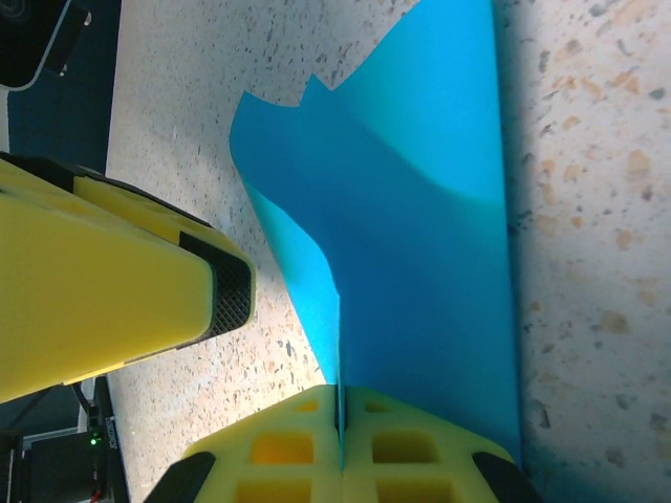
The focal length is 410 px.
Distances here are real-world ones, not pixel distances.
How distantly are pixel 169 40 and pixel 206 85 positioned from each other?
0.353 ft

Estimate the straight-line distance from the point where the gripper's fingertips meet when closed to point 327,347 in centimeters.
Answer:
2.6

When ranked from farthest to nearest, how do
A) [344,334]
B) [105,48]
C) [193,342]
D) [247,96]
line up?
1. [105,48]
2. [247,96]
3. [344,334]
4. [193,342]

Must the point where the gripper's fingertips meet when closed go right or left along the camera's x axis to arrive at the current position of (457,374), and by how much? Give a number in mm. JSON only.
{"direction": "right", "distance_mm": 22}

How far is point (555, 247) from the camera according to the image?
6.7 cm

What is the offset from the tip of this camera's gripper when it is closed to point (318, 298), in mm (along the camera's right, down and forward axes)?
(-7, -22, 28)

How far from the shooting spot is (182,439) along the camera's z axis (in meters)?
0.228

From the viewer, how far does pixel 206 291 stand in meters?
0.081

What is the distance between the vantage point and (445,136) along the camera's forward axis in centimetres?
8.3

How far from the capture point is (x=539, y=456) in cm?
6.8

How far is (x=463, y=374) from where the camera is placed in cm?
7.9

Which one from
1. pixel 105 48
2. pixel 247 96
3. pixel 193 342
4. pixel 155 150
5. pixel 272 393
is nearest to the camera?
pixel 193 342

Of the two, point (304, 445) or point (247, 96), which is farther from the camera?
point (247, 96)

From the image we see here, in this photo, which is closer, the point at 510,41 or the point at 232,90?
the point at 510,41

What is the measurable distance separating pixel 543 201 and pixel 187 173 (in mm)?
213

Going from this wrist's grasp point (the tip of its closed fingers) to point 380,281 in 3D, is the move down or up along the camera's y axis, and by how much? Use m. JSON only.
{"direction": "up", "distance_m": 0.028}

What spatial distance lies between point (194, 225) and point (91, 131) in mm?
536

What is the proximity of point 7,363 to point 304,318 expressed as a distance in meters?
0.077

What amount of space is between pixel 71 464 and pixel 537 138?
1.542 feet

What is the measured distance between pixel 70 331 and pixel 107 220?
2.2 cm

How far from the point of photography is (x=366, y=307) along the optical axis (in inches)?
4.01

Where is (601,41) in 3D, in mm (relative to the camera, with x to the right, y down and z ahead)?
(41, -33, 63)

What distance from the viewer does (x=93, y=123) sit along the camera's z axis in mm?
538

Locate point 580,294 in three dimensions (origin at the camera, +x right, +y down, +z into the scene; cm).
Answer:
(3.8, 0.6, 6.4)

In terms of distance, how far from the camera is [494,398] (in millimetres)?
74

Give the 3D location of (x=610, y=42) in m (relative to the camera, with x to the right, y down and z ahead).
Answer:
(0.042, -0.032, 0.062)
